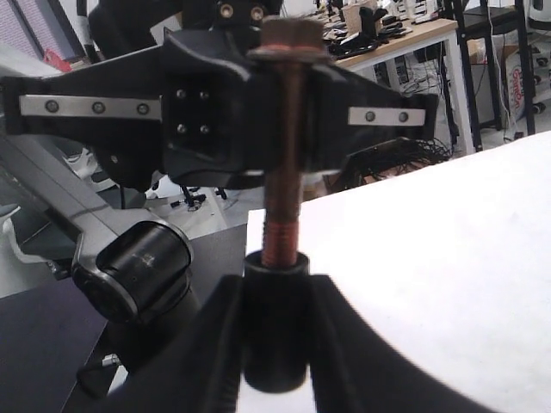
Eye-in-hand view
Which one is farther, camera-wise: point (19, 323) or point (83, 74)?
Point (19, 323) is more distant.

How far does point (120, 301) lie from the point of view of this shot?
That's 15.2 in.

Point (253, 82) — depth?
Looks like 3.6 in.

